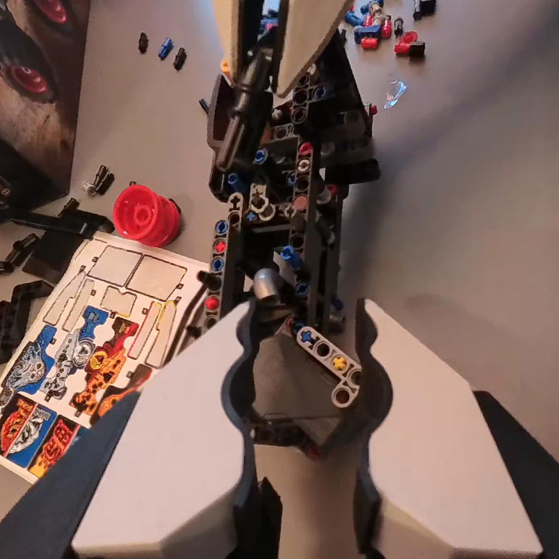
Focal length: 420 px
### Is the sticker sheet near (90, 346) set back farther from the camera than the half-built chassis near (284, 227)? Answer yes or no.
Yes.

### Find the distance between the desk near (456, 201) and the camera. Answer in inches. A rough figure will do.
8 in.

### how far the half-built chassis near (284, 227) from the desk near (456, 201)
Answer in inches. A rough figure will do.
4 in.

